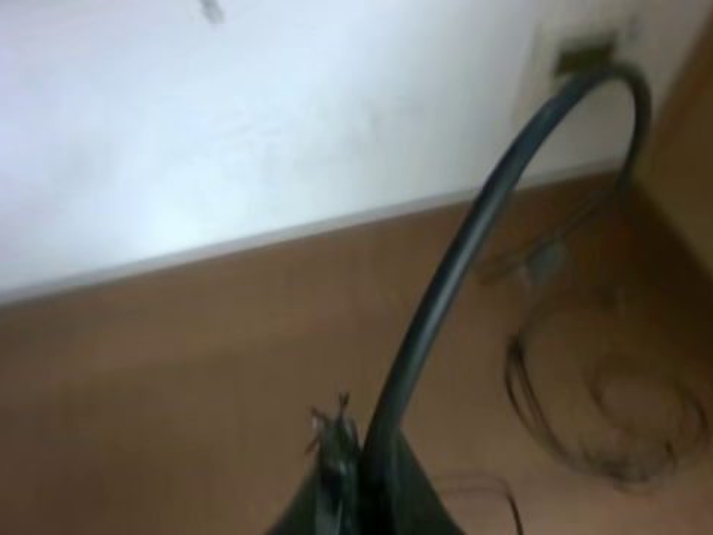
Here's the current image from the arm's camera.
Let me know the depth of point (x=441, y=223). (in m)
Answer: It's roughly 0.710 m from the lens.
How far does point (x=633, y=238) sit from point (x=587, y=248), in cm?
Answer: Approximately 7.5 cm.
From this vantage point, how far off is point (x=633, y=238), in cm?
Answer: I'd estimate 68.8 cm.
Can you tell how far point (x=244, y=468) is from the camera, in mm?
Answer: It's roughly 527 mm from the lens.
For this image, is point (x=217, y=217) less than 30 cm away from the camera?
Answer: nope
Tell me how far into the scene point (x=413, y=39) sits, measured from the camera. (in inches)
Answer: The camera is 19.7 in from point (x=413, y=39).
